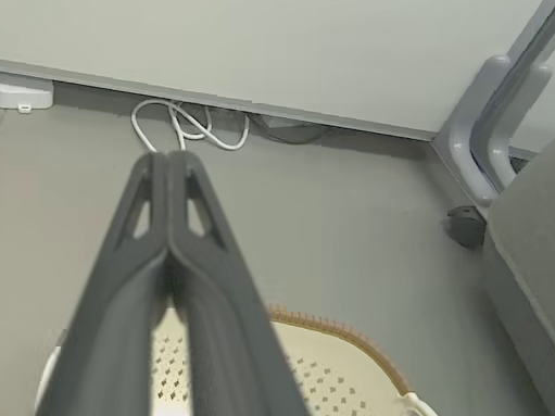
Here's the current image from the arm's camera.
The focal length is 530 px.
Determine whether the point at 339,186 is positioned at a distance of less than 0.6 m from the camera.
No
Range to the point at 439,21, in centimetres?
80.2 cm
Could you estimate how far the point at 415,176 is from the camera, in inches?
39.3 in
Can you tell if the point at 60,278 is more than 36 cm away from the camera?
Yes
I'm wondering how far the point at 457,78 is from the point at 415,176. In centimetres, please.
19.0 cm
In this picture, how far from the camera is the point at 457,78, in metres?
0.890 m
